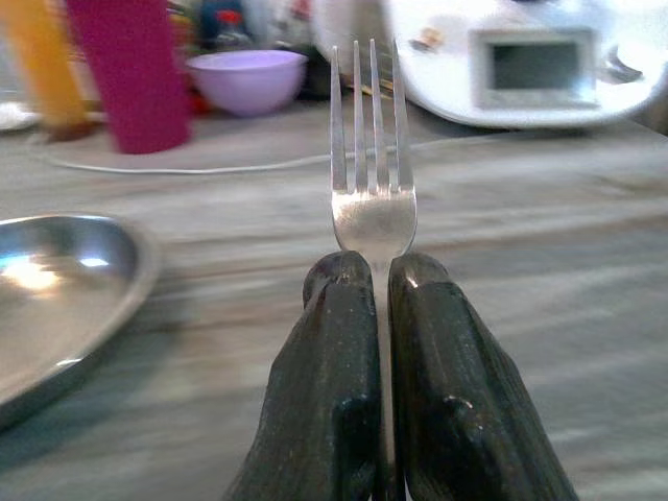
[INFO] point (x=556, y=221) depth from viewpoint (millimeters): 276
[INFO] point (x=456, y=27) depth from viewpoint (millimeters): 413
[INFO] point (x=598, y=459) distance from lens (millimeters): 140
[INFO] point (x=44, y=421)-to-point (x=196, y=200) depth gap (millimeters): 165
